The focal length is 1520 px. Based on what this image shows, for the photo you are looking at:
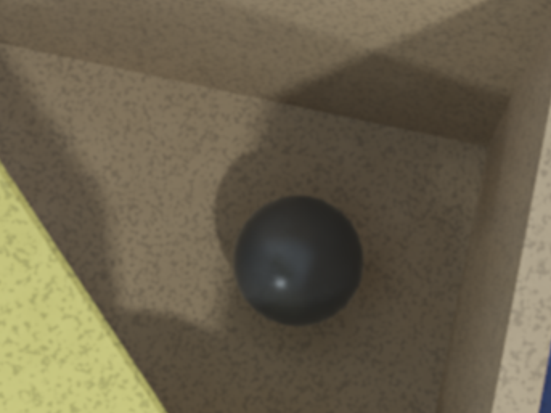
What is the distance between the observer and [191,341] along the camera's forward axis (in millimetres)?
476

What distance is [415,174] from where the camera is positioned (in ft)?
1.59

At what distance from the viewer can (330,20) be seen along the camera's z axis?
0.40m

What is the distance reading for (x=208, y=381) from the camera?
0.47 metres

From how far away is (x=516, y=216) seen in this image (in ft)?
1.12
